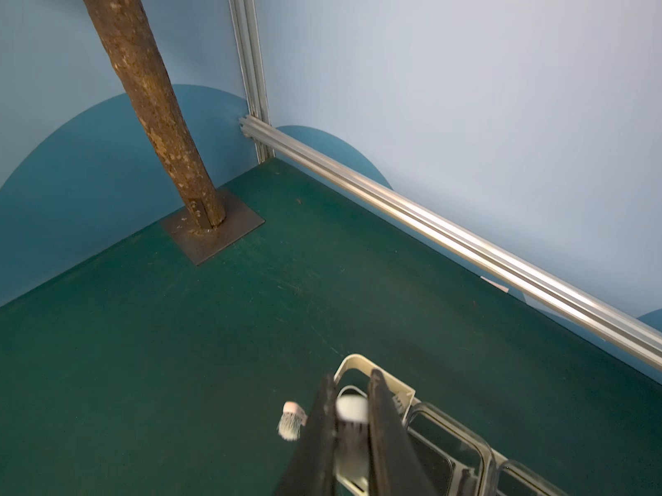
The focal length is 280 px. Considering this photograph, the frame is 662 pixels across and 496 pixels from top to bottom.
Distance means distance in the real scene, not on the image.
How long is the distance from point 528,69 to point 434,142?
149mm

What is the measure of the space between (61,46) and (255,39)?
304 mm

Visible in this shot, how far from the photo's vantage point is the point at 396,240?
552 mm

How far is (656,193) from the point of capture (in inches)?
11.39

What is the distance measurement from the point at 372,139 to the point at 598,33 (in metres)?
0.322

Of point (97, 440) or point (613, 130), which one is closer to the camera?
point (613, 130)

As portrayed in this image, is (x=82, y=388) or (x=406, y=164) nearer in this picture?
(x=82, y=388)

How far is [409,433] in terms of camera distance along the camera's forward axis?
32.9 centimetres

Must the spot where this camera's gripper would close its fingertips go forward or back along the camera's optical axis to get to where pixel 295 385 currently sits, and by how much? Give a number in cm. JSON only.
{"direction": "forward", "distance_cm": 28.4}

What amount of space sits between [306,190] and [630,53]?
1.740ft

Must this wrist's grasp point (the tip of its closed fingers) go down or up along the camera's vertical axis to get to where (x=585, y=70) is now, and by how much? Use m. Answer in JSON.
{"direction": "up", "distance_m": 0.225}

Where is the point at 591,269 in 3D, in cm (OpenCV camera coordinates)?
(36.9, 2.8, 37.4)

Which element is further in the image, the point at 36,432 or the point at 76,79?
the point at 76,79

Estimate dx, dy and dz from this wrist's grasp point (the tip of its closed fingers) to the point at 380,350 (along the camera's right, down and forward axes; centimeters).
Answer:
(6.7, 9.3, 31.6)

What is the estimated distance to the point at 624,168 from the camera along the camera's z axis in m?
0.297

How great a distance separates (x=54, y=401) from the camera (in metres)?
0.369

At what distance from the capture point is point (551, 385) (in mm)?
385

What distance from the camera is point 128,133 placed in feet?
1.576

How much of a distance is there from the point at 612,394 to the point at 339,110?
599mm

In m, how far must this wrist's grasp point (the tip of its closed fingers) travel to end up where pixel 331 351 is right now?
0.327

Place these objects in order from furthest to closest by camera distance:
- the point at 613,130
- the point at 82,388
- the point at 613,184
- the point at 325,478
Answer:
the point at 82,388 → the point at 613,184 → the point at 613,130 → the point at 325,478

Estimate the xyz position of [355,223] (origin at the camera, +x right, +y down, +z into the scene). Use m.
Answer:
(0.053, -0.050, 0.578)

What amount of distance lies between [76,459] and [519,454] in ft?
1.654

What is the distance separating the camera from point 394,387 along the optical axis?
0.284 m

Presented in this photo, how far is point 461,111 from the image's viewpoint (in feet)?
1.254

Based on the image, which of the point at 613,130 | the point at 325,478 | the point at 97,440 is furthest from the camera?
the point at 97,440

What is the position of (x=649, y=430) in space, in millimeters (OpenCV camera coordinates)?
(416, 223, 351)
